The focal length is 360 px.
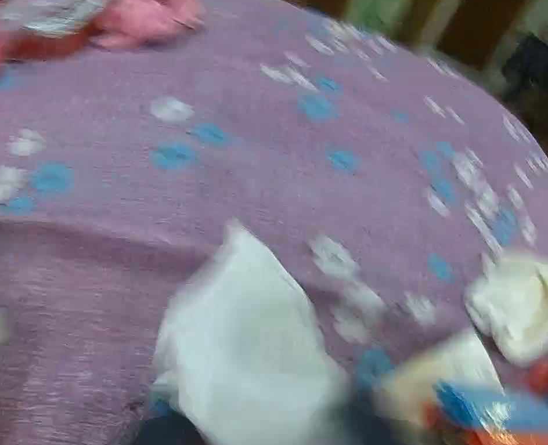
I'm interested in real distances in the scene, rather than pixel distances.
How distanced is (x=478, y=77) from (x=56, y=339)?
486.2 cm

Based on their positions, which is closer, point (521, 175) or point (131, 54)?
point (131, 54)

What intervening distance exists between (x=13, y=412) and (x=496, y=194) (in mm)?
363

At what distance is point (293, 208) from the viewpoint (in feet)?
0.615

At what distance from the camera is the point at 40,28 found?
0.807 feet

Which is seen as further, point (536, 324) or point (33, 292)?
point (536, 324)

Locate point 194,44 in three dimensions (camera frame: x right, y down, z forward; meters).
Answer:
(-0.068, -0.163, 0.290)

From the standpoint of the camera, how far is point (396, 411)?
0.124 meters

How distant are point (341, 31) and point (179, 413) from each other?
1.543 feet

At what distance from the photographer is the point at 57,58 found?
24.0 centimetres

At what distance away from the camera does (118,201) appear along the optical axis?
0.528 ft

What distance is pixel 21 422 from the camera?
8.8 centimetres

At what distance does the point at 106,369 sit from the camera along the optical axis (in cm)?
11.1

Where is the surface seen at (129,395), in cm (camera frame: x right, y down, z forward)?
(-5.1, 5.9, 10.8)

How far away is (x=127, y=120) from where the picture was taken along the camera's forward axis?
0.662ft

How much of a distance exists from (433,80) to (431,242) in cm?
32.7

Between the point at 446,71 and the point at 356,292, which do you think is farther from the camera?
the point at 446,71

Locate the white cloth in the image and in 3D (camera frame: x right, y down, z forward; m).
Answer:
(253, 358), at (-0.006, 0.041, 0.105)
